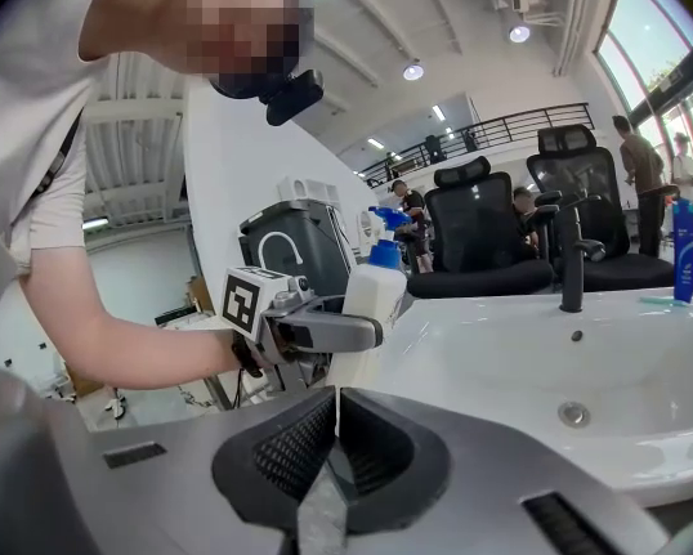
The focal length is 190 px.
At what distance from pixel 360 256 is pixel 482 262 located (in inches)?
68.78

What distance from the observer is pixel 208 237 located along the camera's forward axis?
1070 mm

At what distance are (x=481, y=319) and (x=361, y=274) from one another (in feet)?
1.023

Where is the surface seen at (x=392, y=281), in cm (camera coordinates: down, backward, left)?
(0.3, -17.5, -4.2)

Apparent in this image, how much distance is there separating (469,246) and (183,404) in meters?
2.260

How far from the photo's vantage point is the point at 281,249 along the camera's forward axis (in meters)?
1.141

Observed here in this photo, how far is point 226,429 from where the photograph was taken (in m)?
0.056

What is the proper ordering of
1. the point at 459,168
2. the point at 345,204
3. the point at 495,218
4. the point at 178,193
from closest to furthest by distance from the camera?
the point at 495,218
the point at 459,168
the point at 178,193
the point at 345,204

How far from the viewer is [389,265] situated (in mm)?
186

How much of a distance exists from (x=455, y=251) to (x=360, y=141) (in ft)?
21.662

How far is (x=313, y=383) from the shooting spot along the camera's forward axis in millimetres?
213

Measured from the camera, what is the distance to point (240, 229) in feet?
3.894

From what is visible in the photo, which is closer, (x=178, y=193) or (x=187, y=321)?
(x=187, y=321)

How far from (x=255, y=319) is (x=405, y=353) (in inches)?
10.29

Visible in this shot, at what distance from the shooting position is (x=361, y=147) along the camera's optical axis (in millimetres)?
6152

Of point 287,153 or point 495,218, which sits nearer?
point 495,218

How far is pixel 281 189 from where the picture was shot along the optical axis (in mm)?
2526

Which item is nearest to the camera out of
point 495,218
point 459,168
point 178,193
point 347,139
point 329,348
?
point 329,348

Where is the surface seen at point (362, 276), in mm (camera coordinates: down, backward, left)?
(-1, -177, -15)

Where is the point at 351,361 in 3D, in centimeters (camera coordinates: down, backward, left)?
(8.0, -17.5, -0.5)

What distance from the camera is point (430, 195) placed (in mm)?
1169

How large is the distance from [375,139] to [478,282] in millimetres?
7131

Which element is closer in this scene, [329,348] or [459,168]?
[329,348]
